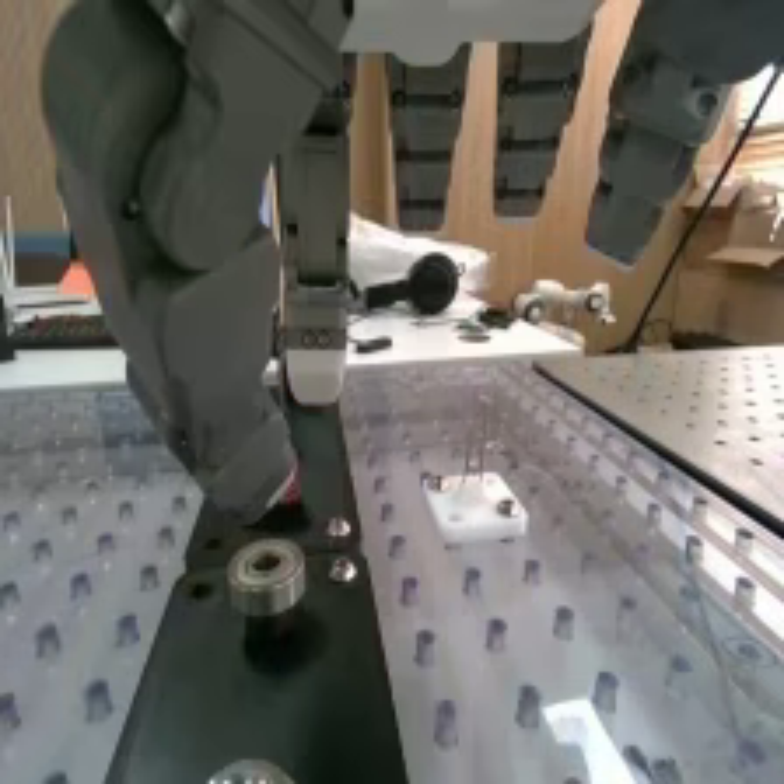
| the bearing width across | 2.2 cm. |
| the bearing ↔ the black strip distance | 3.1 cm. |
